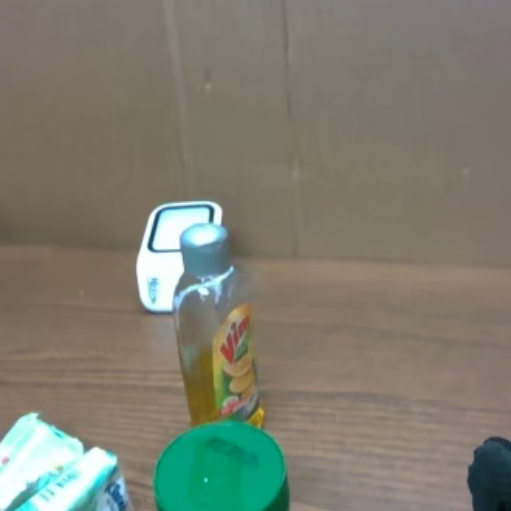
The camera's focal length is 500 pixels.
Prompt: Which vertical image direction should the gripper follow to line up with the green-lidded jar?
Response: Down

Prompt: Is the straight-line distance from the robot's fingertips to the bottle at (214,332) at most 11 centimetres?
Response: No

